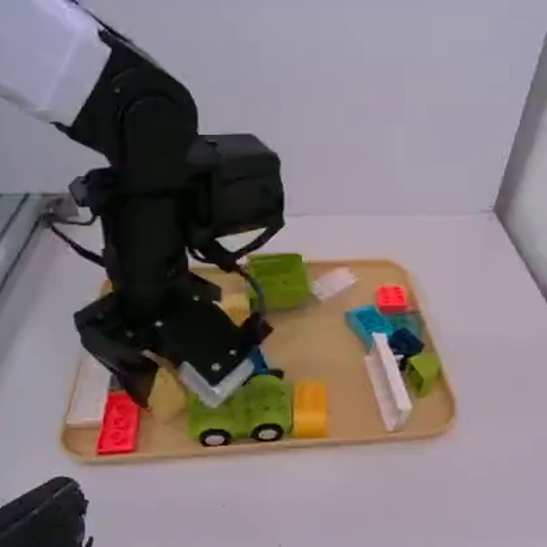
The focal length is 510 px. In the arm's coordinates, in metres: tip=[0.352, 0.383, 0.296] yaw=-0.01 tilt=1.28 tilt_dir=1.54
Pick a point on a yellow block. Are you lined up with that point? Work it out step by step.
Yellow block: at (310, 392)
Where the gripper would land if it went straight down: below the image
Error right in the image ≈ -0.001 m
Error up in the image ≈ 0.273 m
Image right, in the arm's axes = (cos(yaw), sin(yaw)) = (cos(-0.01), sin(-0.01)) = (1.000, -0.010)
Image up, in the arm's axes = (-sin(yaw), cos(yaw)) = (0.010, 1.000)
Move = error right × image right + error up × image up = -0.001 × (1.000, -0.010) + 0.273 × (0.010, 1.000) = (0.002, 0.273) m
Target = tip + move = (0.352, 0.383) + (0.002, 0.273) = (0.354, 0.656) m
Length of the move = √(0.002² + 0.273²) = 0.273 m
Lined up (within 0.02 m)? 0.273 ≥ 0.02, so no
